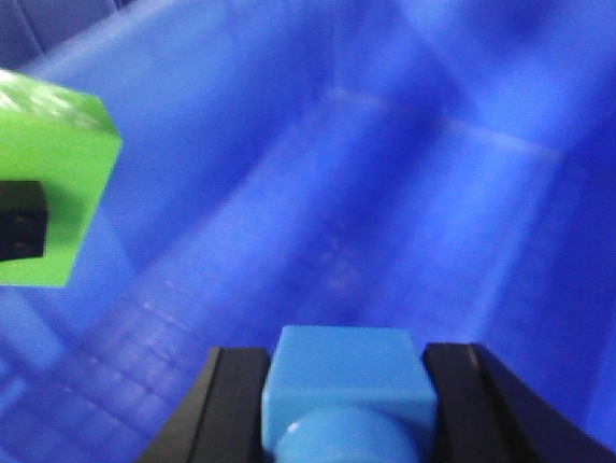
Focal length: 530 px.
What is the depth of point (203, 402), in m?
0.09
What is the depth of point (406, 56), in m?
0.46
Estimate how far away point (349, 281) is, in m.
0.38
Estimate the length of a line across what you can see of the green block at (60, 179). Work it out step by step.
Physical size ≈ 7.6 cm
Edges: (60, 87), (60, 285)
Size in the image = 285 - 87 = 198 px
